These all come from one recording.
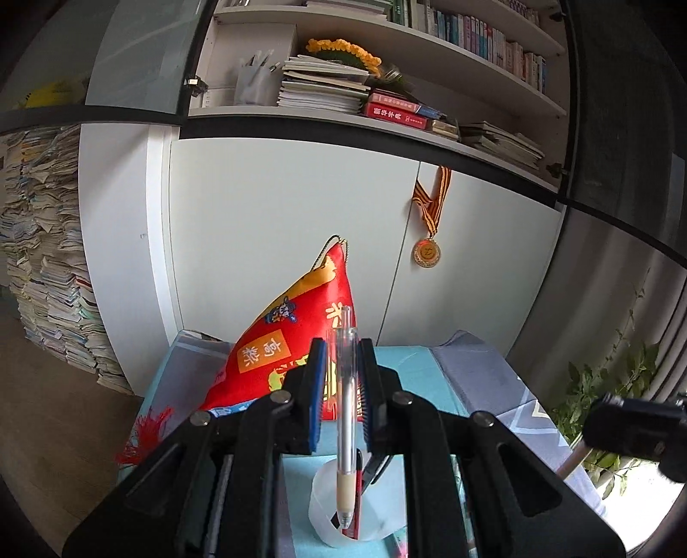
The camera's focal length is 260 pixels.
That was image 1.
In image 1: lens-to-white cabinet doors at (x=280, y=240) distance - 0.529 meters
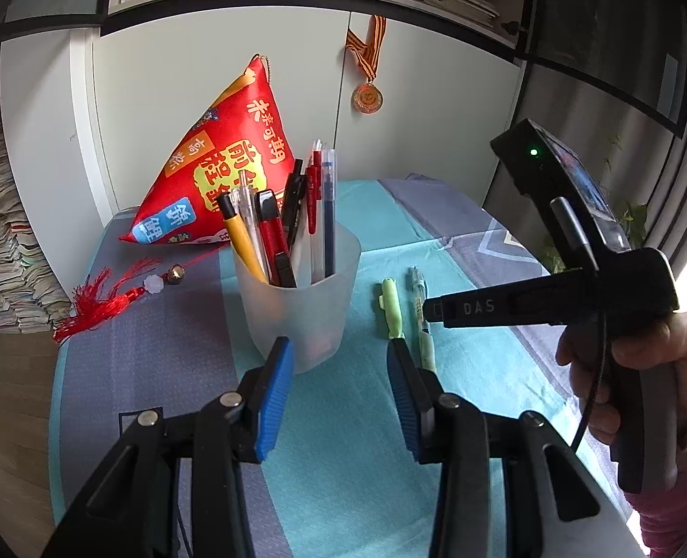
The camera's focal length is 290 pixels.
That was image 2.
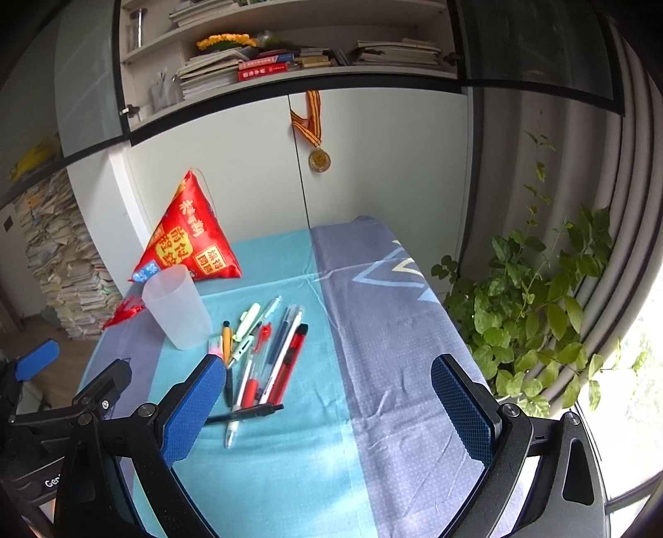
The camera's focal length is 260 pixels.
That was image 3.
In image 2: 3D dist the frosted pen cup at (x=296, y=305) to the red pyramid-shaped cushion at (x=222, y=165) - 0.151 meters
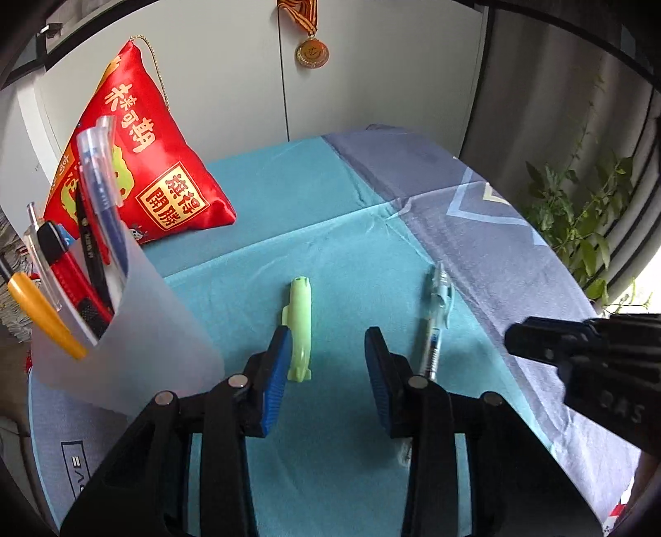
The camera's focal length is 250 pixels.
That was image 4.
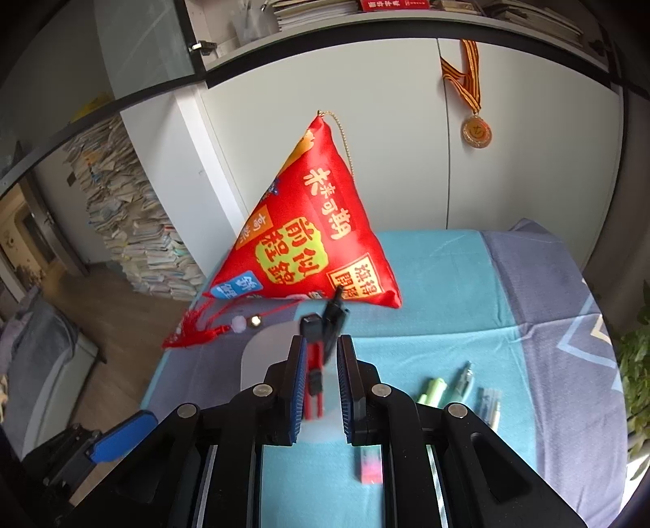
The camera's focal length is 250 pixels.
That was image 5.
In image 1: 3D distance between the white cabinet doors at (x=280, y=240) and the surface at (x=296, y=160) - 0.169 meters
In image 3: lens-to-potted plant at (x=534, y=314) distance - 0.417 meters
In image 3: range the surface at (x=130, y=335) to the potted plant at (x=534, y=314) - 0.789 meters
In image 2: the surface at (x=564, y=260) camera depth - 0.098 meters
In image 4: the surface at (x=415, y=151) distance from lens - 0.295 meters
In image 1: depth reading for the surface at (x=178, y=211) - 0.465 meters
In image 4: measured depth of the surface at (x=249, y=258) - 0.184 meters
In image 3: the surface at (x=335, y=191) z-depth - 0.699 meters
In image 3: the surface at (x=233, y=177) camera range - 0.637 meters
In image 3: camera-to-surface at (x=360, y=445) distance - 0.196 meters
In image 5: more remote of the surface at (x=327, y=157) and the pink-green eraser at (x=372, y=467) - the surface at (x=327, y=157)
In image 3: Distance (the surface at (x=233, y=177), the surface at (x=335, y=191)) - 0.293 meters
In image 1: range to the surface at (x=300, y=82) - 0.431 meters
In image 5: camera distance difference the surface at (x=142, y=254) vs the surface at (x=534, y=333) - 0.834 meters
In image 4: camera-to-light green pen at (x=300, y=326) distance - 0.143 meters
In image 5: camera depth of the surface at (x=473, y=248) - 0.299 meters
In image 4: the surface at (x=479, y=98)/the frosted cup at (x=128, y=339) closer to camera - the frosted cup at (x=128, y=339)
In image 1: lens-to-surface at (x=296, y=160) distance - 0.462 meters
